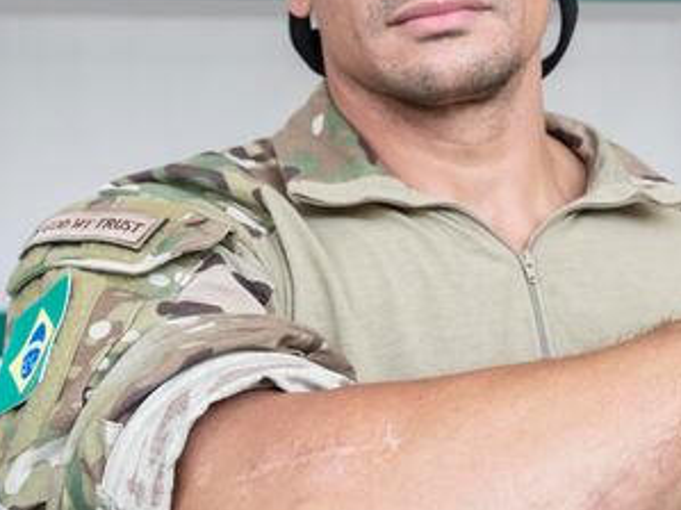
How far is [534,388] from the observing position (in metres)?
0.63

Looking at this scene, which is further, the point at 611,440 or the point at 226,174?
the point at 226,174

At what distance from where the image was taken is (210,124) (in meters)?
13.4

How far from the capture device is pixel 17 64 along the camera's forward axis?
13491 millimetres

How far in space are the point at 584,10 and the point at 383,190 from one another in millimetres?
12082

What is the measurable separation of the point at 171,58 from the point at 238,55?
0.70m

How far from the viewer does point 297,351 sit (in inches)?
29.6

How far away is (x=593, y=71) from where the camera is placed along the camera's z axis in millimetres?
13288

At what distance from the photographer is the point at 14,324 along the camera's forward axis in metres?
0.89

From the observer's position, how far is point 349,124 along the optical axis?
1190 mm

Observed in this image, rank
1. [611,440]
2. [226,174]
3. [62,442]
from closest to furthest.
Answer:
[611,440], [62,442], [226,174]

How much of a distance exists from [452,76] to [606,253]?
0.79 ft

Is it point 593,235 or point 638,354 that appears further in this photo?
point 593,235

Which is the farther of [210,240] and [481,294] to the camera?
[481,294]

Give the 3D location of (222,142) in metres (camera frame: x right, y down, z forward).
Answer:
(-1.23, -1.21, 13.28)

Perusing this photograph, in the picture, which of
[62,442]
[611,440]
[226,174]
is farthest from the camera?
[226,174]

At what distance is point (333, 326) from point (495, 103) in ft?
0.91

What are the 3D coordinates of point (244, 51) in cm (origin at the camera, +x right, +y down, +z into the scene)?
(-101, -221, 1344)

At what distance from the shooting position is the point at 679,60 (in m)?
13.3

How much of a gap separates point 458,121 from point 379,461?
0.59 meters

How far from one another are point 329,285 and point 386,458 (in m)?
0.45

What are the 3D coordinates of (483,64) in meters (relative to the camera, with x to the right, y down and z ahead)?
(0.13, -0.17, 1.11)

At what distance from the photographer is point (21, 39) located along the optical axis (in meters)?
13.5
